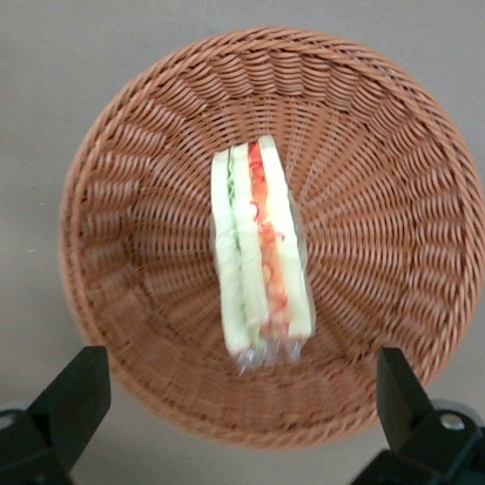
Which way, right or left, is the correct direction to pan the camera to centre the round reddish-brown wicker basket located at (396,204)? Right
If the round reddish-brown wicker basket located at (396,204) must leave the photo by the nearest side, which way does it travel, left or right? Right
